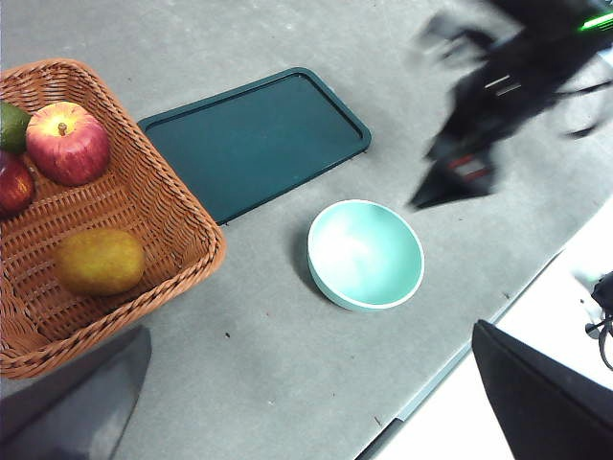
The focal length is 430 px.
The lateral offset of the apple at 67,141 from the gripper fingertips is 8.7 in left.
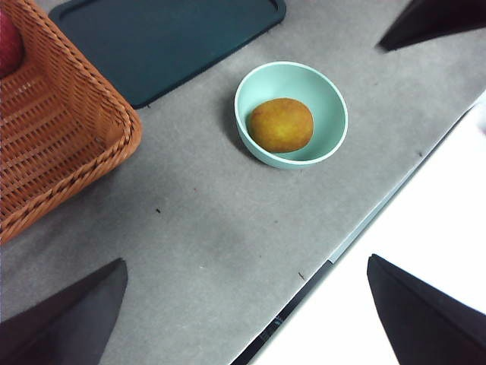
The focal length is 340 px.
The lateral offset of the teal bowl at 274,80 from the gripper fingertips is 1.1 in right.
